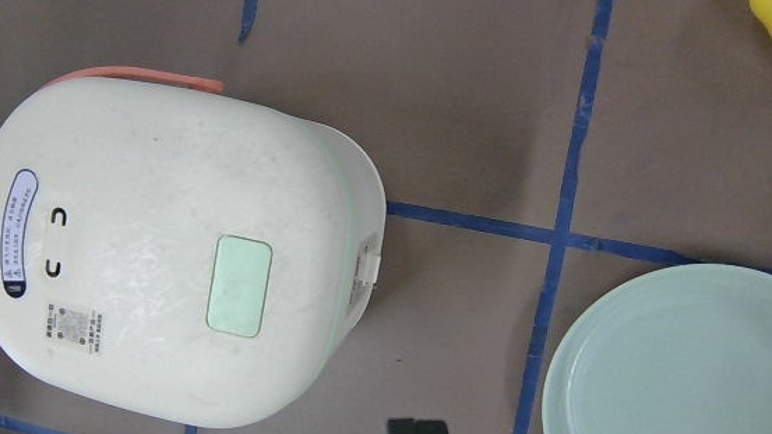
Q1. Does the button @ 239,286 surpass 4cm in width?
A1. No

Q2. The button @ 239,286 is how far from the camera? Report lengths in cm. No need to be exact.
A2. About 30cm from the camera.

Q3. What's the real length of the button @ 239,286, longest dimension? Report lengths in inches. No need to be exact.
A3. close to 2in

